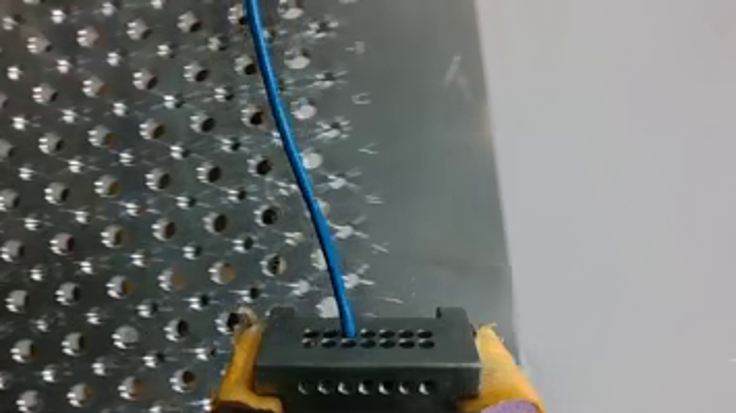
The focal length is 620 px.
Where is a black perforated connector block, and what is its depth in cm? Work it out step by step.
Position in the image: (405, 368)
Edge pixels: (257, 361), (477, 358)
Apparent size = √((477 - 257)² + (361 - 358)²) = 220 px
True size ≈ 4.3 cm
Distance from the camera = focal length · true size / apparent size = 620 · 4.3 / 220 = 12.1 cm
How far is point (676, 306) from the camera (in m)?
0.25
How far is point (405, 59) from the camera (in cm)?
24.9
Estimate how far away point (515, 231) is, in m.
0.25
